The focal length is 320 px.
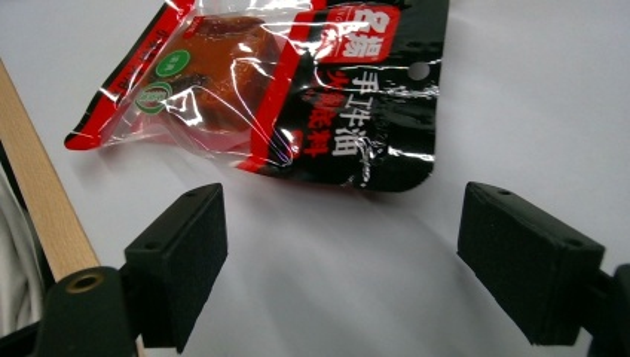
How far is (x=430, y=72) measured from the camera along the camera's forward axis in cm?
13.1

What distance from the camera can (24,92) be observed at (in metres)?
0.189

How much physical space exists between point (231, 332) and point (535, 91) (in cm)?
15.7

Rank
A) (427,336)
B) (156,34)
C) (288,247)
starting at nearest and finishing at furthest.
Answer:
(427,336), (288,247), (156,34)

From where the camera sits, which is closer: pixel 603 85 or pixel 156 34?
pixel 603 85

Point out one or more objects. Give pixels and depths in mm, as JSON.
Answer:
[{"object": "packet", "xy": [284, 89], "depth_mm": 138}]

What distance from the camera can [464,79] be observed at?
0.485 ft

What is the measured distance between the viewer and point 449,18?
0.555 ft

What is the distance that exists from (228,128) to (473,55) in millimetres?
120

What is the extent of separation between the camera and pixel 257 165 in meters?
0.130

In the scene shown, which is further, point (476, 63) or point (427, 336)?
point (476, 63)

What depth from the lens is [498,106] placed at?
0.138 metres

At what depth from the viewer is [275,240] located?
124 mm

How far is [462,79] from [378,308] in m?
0.108

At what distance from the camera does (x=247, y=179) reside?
0.139 m

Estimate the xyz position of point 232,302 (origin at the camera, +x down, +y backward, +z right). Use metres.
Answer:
(0.044, -0.115, -0.029)

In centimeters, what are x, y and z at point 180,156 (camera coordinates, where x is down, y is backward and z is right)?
(-1.0, -15.1, -6.3)

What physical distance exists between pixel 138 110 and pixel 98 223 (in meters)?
0.056
